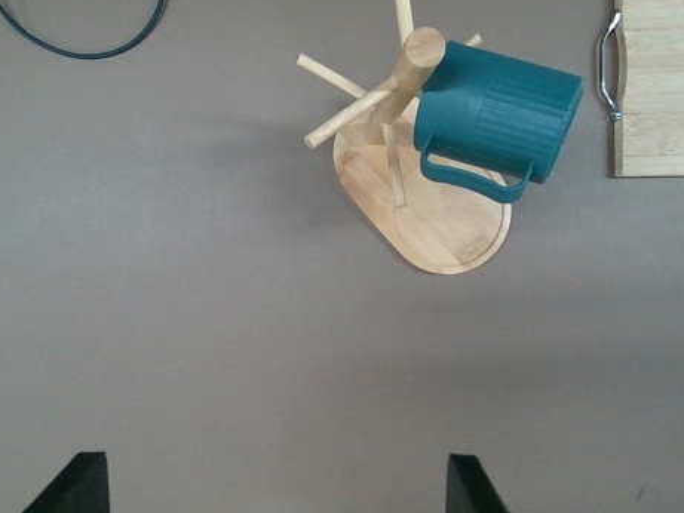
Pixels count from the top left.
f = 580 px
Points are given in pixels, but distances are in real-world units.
How far is the spot at 186,95 located from the spot at 432,9? From the spot at 186,95 to the spot at 432,9 it is 286mm.
Guess how far the spot at 107,310 is from the lens. The range from the camera to the spot at 107,310 is 629mm.
In the actual world, the spot at 140,455 is how far from the spot at 107,310? The distance of the spot at 140,455 from the spot at 107,310 is about 169mm.
From this vantage point, how far off is the spot at 432,9? The camera is separated from the spot at 432,9 by 640mm.
Work out how far the spot at 542,260 is from the camera's viewpoint. The distance between the lens and the spot at 542,260 is 654mm.
What's the range from the camera to the spot at 603,309? In camera coordinates, the spot at 603,309 has a depth of 658mm.
What depth does the camera see the spot at 140,455 at? The depth of the spot at 140,455 is 634mm.
What is the distance between the camera and the spot at 658,285? The camera's distance to the spot at 658,285 comes out to 661mm.
